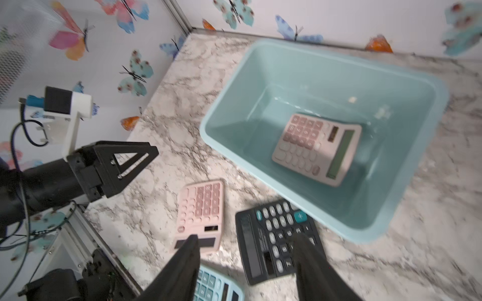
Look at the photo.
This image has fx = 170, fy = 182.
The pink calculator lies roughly 29.2 centimeters from the fingertips.
